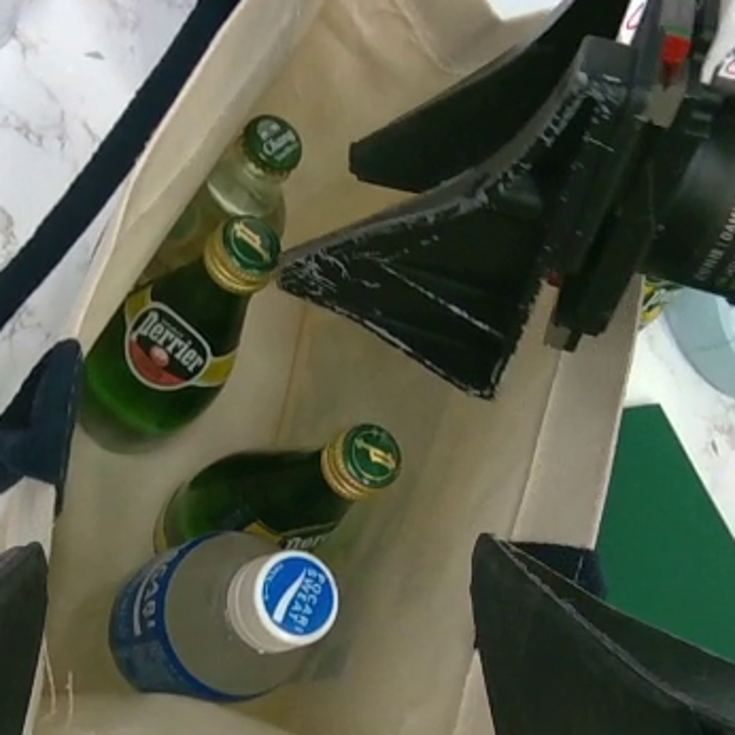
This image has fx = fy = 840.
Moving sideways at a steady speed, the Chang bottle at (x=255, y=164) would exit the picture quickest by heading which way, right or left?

left

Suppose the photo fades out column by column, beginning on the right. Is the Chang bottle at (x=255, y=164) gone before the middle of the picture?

no

